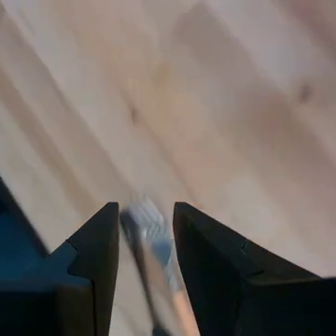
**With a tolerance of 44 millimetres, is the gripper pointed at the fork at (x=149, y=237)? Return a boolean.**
False

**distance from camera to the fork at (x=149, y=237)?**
266 millimetres

